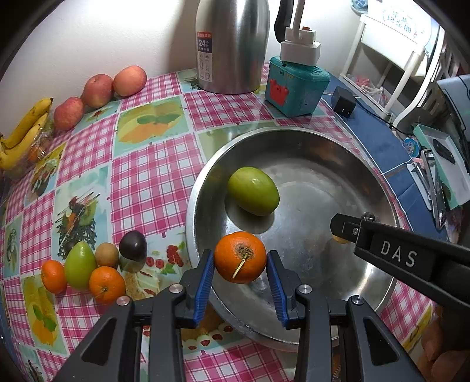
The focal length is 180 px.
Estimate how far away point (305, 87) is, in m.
0.200
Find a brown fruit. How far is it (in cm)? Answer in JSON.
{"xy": [106, 255], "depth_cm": 13.4}
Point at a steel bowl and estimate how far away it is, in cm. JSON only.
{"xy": [379, 188], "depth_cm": 17.7}
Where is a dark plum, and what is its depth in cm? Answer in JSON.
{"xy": [133, 245], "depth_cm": 13.9}
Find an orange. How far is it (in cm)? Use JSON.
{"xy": [240, 257], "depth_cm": 10.8}
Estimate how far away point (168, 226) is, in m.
0.172
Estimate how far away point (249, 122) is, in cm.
24.3
